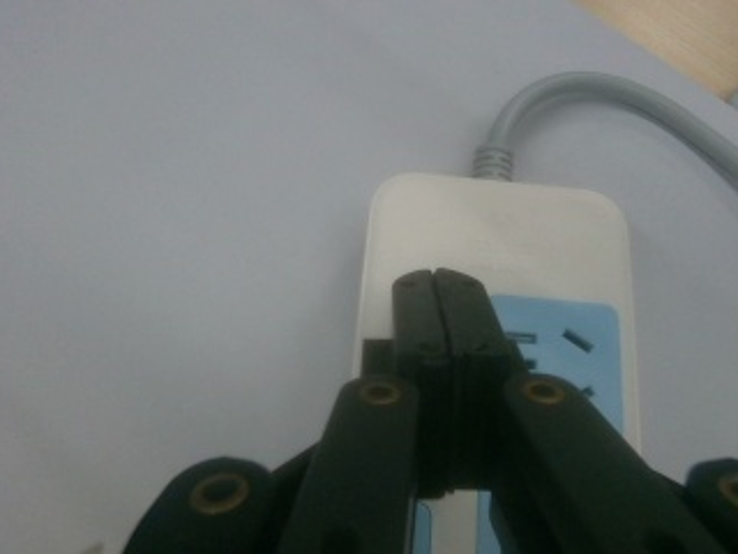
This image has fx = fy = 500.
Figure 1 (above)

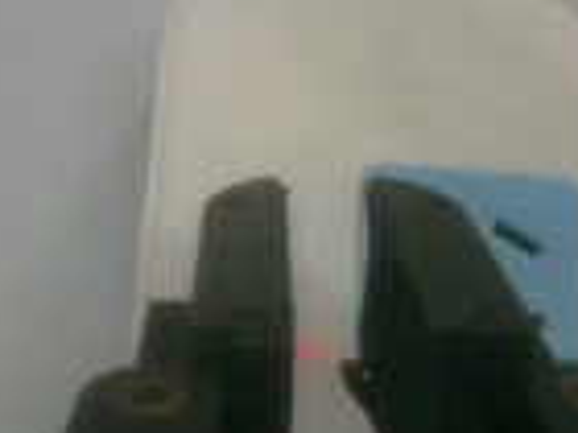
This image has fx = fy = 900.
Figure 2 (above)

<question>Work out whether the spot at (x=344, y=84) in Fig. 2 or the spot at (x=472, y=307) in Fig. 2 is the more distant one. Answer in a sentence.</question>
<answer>Between the spot at (x=344, y=84) in Fig. 2 and the spot at (x=472, y=307) in Fig. 2, the one lying at greater depth is the spot at (x=344, y=84) in Fig. 2.</answer>
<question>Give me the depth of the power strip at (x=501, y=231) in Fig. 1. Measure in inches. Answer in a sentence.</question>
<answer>Measured from the camera, the power strip at (x=501, y=231) in Fig. 1 is 5.3 inches away.</answer>
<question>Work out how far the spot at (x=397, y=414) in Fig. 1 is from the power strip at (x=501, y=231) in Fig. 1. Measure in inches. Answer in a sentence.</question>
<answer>Measured point to point, the spot at (x=397, y=414) in Fig. 1 and the power strip at (x=501, y=231) in Fig. 1 are 3.2 inches apart.</answer>
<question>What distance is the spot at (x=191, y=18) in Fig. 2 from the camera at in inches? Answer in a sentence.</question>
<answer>The camera sees the spot at (x=191, y=18) in Fig. 2 at a depth of 5.6 inches.</answer>
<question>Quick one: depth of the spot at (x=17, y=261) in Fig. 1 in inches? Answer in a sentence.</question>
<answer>The camera is separated from the spot at (x=17, y=261) in Fig. 1 by 6.4 inches.</answer>
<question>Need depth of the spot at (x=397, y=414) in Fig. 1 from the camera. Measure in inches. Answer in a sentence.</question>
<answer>Relative to the camera, the spot at (x=397, y=414) in Fig. 1 sits at a depth of 2.6 inches.</answer>
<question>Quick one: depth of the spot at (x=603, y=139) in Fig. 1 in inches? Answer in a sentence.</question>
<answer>From the look of it, the spot at (x=603, y=139) in Fig. 1 is 6.9 inches from the camera.</answer>
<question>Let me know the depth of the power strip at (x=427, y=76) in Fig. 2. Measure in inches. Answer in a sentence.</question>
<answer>From the look of it, the power strip at (x=427, y=76) in Fig. 2 is 5.6 inches from the camera.</answer>
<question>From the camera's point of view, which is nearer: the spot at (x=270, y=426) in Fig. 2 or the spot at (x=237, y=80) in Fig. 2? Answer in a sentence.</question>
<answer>Comparing the spot at (x=270, y=426) in Fig. 2 with the spot at (x=237, y=80) in Fig. 2, the nearer to the camera is the spot at (x=270, y=426) in Fig. 2.</answer>
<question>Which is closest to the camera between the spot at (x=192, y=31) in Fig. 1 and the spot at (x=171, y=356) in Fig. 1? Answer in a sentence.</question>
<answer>Comparing how far the spot at (x=192, y=31) in Fig. 1 and the spot at (x=171, y=356) in Fig. 1 are from the camera, the nearer is the spot at (x=171, y=356) in Fig. 1.</answer>
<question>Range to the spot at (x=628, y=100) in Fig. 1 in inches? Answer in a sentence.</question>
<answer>The scene depth at the spot at (x=628, y=100) in Fig. 1 is 7.0 inches.</answer>
